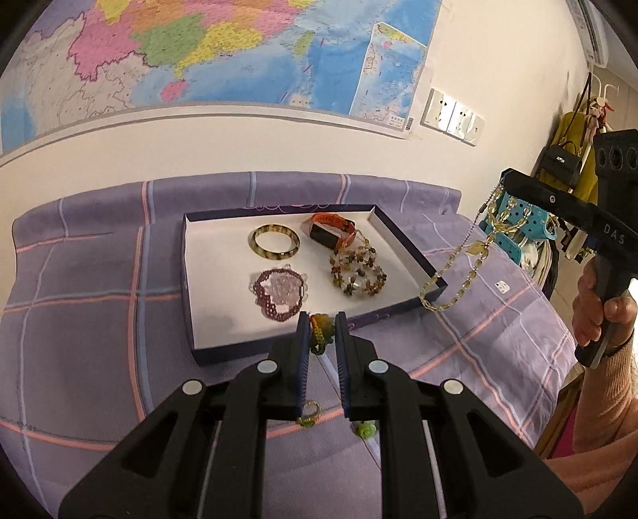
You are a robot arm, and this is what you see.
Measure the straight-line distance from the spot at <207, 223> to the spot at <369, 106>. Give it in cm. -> 33cm.
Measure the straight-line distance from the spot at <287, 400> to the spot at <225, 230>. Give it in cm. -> 27cm.
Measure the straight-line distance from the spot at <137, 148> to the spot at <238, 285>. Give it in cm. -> 25cm.
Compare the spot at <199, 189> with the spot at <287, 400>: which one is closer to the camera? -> The spot at <287, 400>.
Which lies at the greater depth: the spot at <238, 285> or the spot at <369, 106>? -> The spot at <369, 106>.
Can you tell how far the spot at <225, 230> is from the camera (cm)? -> 30cm.
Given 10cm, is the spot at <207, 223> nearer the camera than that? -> No.
